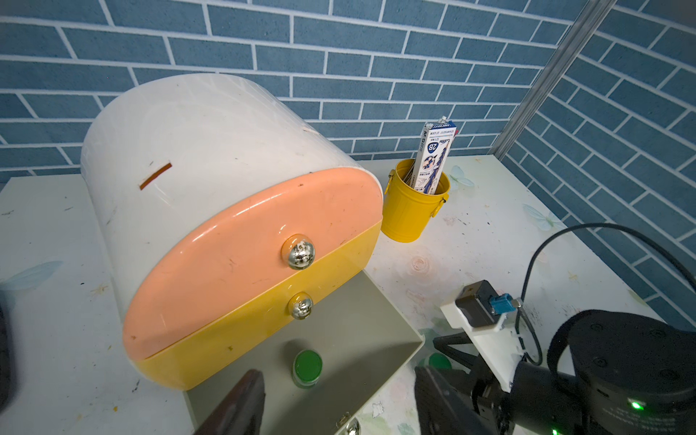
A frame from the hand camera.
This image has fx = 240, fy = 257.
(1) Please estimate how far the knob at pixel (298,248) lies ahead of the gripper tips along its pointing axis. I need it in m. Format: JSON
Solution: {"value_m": 0.078}
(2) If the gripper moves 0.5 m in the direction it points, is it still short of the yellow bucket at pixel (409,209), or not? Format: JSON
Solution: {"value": false}
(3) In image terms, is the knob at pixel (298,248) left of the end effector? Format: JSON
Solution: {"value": true}
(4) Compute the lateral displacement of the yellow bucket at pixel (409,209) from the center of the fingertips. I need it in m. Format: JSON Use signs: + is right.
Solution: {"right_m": 0.122}
